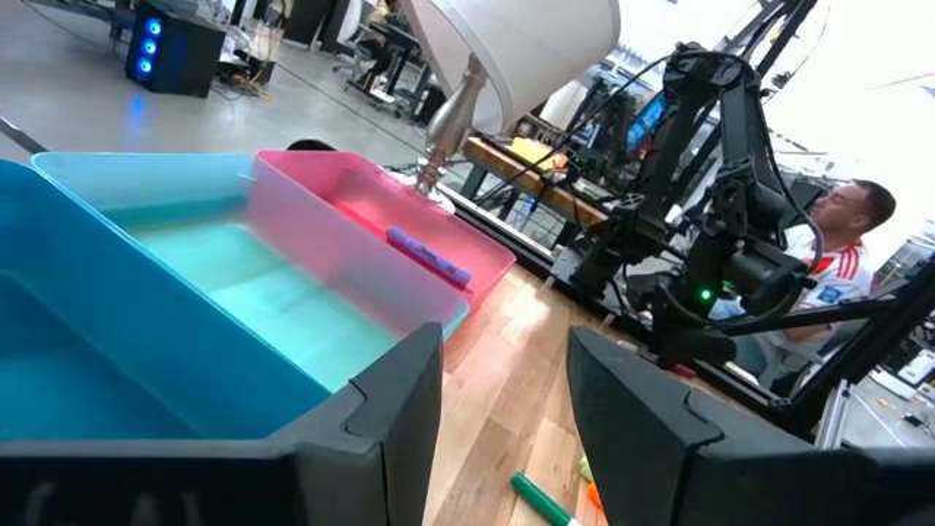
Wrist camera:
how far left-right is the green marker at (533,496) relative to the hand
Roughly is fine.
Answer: About 3 centimetres right.
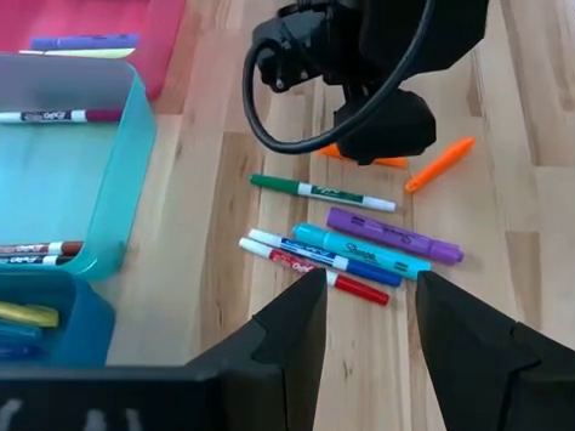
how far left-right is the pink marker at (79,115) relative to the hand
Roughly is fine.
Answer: About 27 centimetres left.
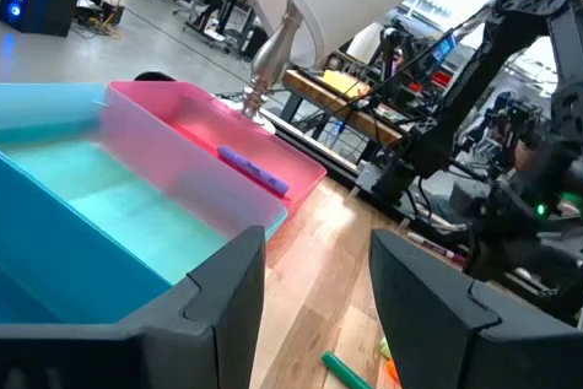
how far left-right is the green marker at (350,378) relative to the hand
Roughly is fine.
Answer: About 4 centimetres right.
